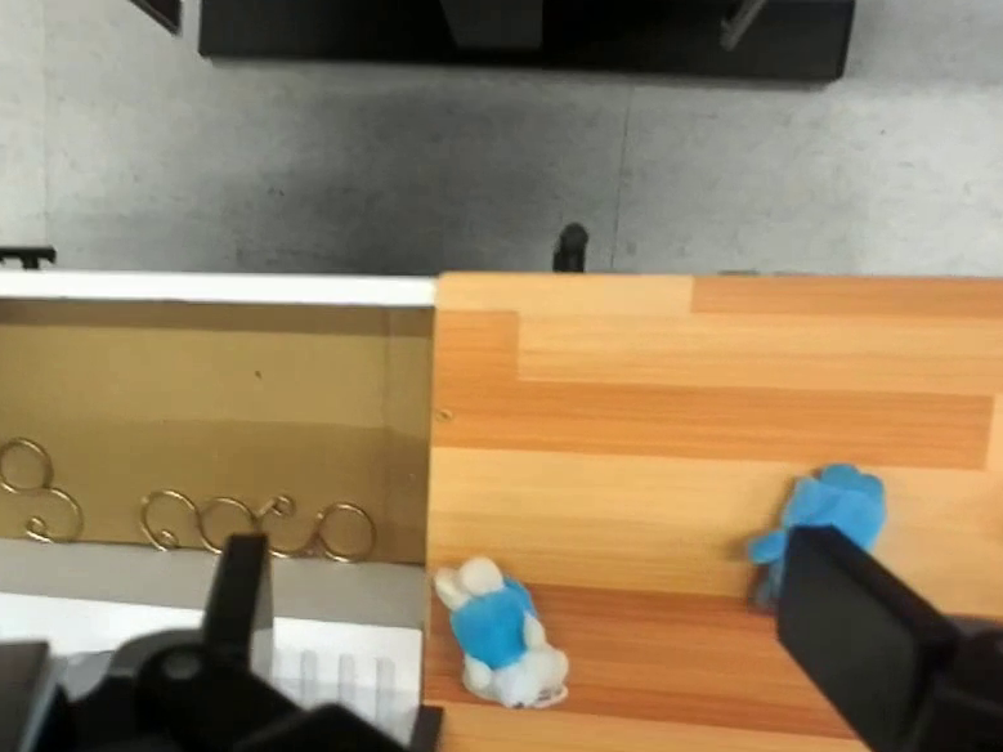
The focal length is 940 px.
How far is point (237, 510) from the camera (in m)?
0.562
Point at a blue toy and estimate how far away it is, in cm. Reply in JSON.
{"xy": [837, 500], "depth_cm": 38.8}
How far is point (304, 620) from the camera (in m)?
0.466
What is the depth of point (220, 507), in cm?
56.3
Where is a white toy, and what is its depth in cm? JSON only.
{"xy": [516, 667], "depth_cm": 40.2}
